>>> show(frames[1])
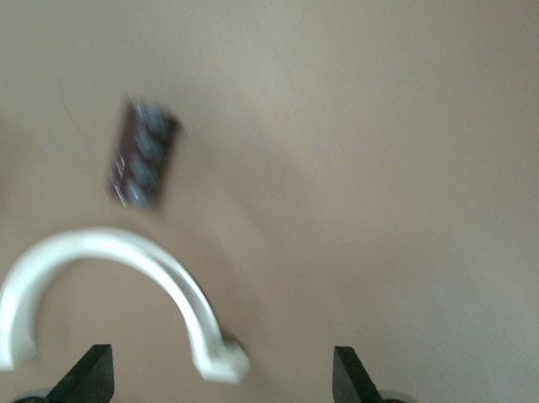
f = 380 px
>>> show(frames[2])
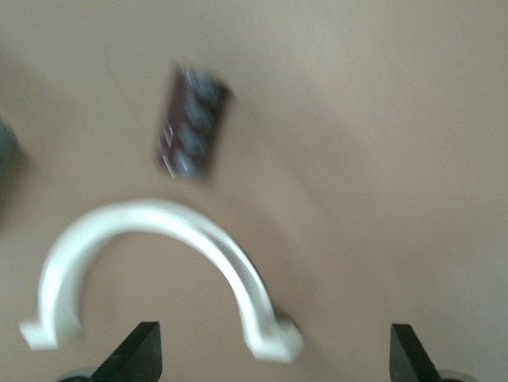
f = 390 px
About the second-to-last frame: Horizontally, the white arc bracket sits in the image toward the left.
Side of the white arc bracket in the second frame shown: left.
